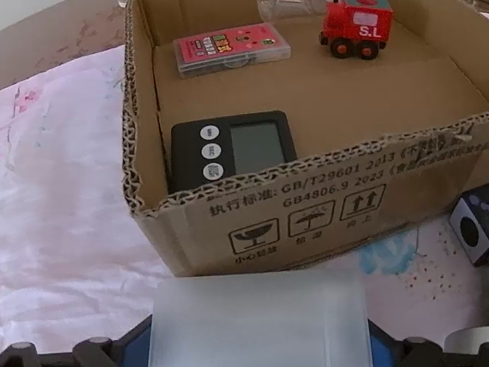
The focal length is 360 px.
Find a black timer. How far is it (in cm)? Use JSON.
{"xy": [213, 148], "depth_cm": 19.1}
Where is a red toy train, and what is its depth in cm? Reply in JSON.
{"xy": [357, 23], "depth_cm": 22.6}
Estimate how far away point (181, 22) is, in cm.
27.3
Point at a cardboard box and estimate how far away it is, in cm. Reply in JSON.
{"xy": [453, 110], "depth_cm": 21.7}
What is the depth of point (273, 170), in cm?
11.7
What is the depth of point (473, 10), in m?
0.20
